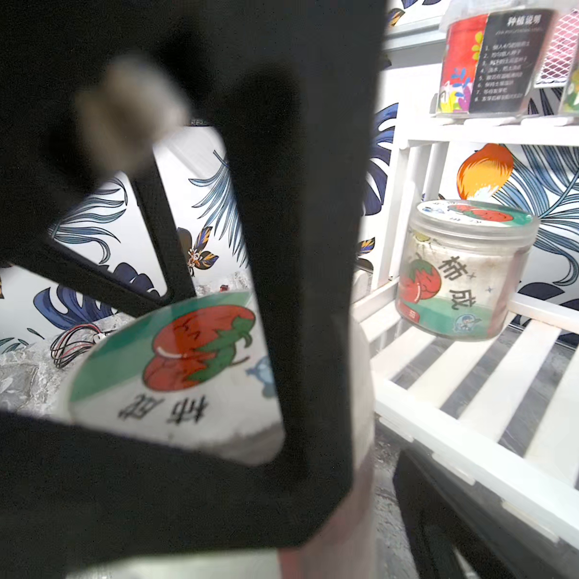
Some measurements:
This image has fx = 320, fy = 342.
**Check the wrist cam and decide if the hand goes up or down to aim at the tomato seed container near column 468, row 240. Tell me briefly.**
Up from the camera's view.

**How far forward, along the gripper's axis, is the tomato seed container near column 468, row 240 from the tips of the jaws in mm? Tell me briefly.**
Approximately 156mm.

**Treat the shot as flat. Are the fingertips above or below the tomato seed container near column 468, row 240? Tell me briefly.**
The fingertips appear below the tomato seed container near column 468, row 240 in the shot.

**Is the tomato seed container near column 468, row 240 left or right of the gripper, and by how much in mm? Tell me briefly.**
Something like 155mm right.

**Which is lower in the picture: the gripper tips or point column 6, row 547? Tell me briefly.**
Point column 6, row 547 is lower in the picture.

